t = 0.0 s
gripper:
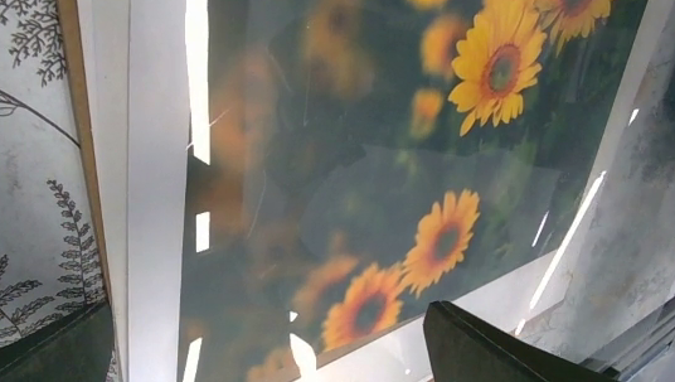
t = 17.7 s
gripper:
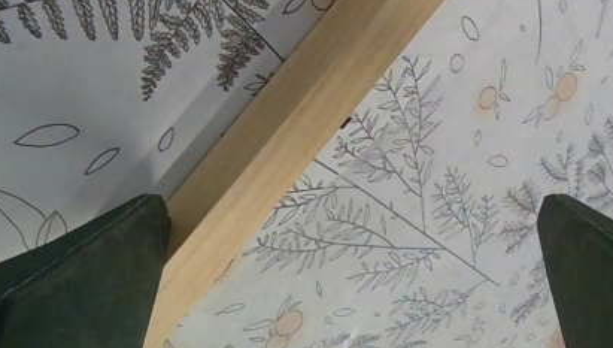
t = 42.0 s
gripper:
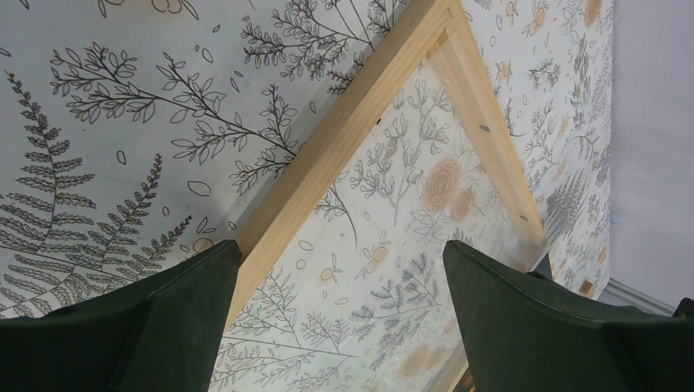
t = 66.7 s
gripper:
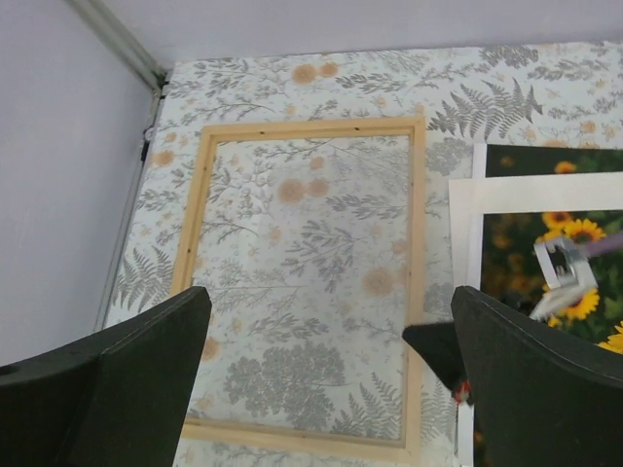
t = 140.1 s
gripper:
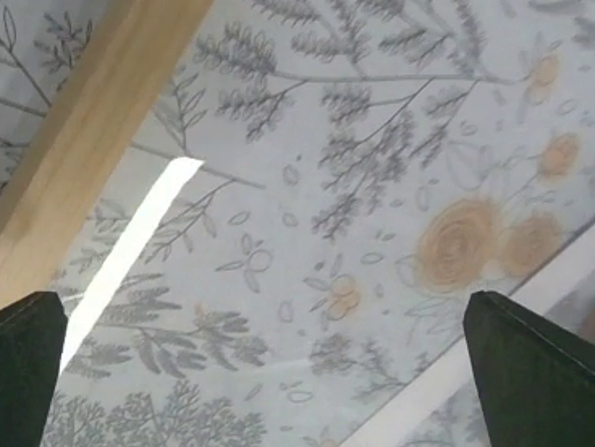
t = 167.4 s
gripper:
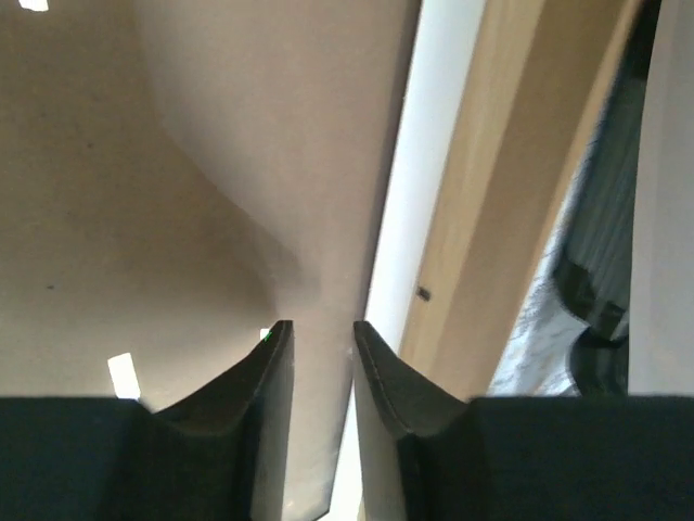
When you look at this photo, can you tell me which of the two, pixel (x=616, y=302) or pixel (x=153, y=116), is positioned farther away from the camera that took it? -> Pixel (x=616, y=302)
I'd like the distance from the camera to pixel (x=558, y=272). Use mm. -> Roughly 304 millimetres
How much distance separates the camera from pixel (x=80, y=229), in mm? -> Roughly 98 millimetres
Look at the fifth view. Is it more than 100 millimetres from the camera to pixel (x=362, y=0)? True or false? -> True
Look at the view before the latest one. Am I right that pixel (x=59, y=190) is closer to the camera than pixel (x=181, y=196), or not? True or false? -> True
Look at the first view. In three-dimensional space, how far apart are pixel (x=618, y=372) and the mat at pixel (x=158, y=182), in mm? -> Roughly 589 millimetres
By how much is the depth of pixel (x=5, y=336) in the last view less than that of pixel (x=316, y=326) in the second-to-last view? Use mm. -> 147 millimetres
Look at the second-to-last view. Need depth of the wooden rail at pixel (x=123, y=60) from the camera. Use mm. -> Roughly 162 millimetres
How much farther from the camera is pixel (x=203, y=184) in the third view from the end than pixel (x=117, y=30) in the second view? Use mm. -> 503 millimetres
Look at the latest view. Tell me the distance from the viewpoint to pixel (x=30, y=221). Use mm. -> Roughly 91 millimetres
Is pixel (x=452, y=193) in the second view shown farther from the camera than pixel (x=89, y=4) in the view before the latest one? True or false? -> True
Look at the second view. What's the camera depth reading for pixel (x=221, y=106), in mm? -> Roughly 159 millimetres
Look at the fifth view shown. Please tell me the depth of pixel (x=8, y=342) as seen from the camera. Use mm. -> Roughly 117 millimetres
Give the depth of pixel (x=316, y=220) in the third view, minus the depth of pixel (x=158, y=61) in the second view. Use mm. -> 41 millimetres
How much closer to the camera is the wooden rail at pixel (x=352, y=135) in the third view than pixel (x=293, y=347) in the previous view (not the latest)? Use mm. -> 81 millimetres
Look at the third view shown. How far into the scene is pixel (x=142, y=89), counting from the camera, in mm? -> Roughly 116 millimetres
